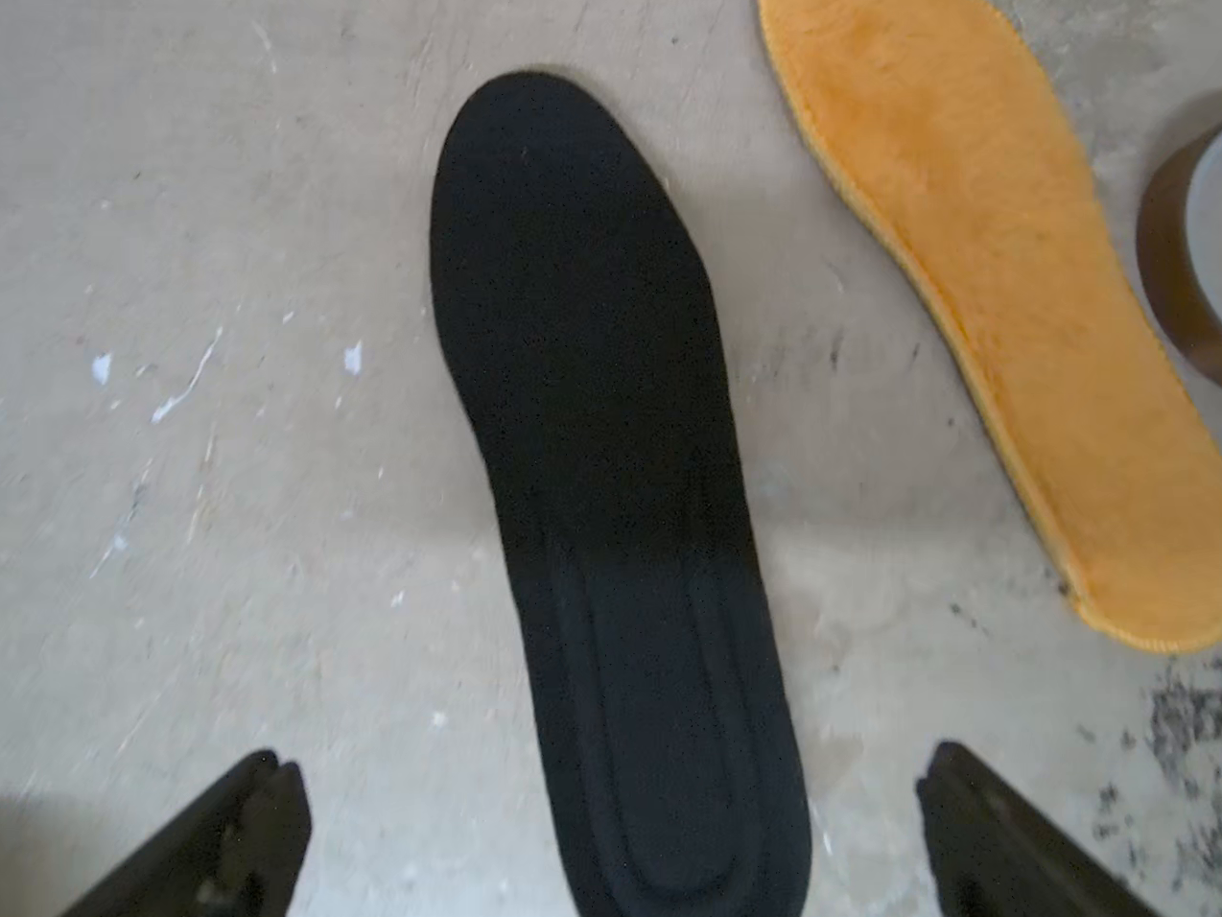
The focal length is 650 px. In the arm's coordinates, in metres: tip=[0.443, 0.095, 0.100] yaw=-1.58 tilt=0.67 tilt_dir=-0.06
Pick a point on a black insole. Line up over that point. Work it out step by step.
Black insole: pixel (570, 279)
Spot straight below the gripper: (592, 685)
Offset right in the picture ≈ -0.007 m
Offset up in the picture ≈ 0.105 m
Picture right, in the arm's axes = (cos(yaw), sin(yaw)) = (cos(-1.58), sin(-1.58)) = (-0.009, -1.000)
Picture up, in the arm's axes = (-sin(yaw), cos(yaw)) = (1.000, -0.009)
Move = offset right × picture right + offset up × picture up = -0.007 × (-0.009, -1.000) + 0.105 × (1.000, -0.009) = (0.105, 0.006) m
Target = tip + move = (0.443, 0.095) + (0.105, 0.006) = (0.548, 0.101) m
Distance to move = √(0.105² + 0.006²) = 0.105 m
Lined up before the move (within 0.02 m)? 0.105 ≥ 0.02, so no
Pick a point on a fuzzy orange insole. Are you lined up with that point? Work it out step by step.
Fuzzy orange insole: pixel (934, 127)
Spot straight below the gripper: (592, 685)
Offset right in the picture ≈ 0.104 m
Offset up in the picture ≈ 0.153 m
Picture right, in the arm's axes = (cos(yaw), sin(yaw)) = (cos(-1.58), sin(-1.58)) = (-0.009, -1.000)
Picture up, in the arm's axes = (-sin(yaw), cos(yaw)) = (1.000, -0.009)
Move = offset right × picture right + offset up × picture up = 0.104 × (-0.009, -1.000) + 0.153 × (1.000, -0.009) = (0.152, -0.105) m
Target = tip + move = (0.443, 0.095) + (0.152, -0.105) = (0.595, -0.010) m
Distance to move = √(0.152² + (-0.105)²) = 0.185 m
Lined up (within 0.02 m)? 0.185 ≥ 0.02, so no
